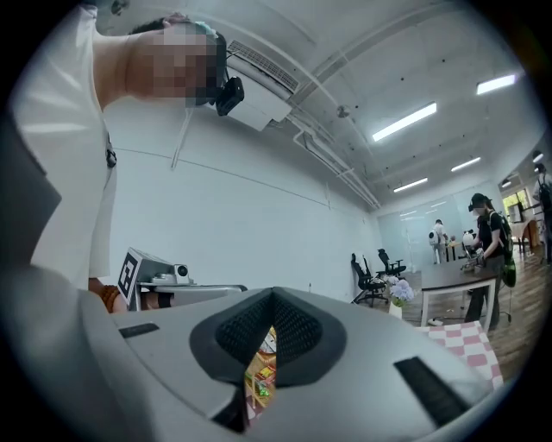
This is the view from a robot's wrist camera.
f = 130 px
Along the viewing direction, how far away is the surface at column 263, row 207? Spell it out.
one hundred forty-five centimetres
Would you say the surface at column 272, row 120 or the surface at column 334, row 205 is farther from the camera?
the surface at column 334, row 205
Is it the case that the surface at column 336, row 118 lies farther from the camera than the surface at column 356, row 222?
no
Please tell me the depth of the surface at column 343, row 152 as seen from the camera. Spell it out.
two hundred thirty centimetres
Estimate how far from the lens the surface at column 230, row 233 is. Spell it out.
one hundred fifteen centimetres
